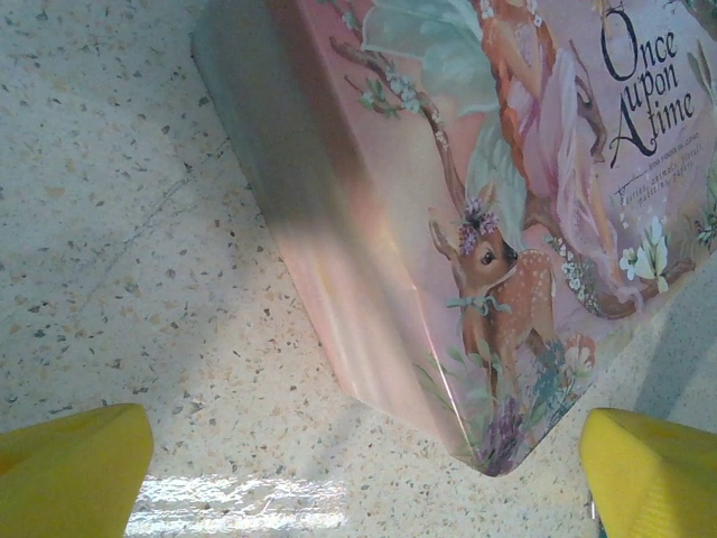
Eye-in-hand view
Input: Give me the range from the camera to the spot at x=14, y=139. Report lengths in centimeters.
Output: approximately 13.9 centimeters
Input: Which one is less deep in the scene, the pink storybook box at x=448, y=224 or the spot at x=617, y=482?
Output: the spot at x=617, y=482
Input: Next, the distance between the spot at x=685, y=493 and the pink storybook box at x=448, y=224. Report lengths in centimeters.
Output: approximately 7.6 centimeters
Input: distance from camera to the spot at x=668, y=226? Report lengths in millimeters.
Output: approximately 190 millimeters
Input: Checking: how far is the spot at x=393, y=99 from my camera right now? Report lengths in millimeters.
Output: approximately 111 millimeters
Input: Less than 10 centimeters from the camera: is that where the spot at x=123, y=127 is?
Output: no
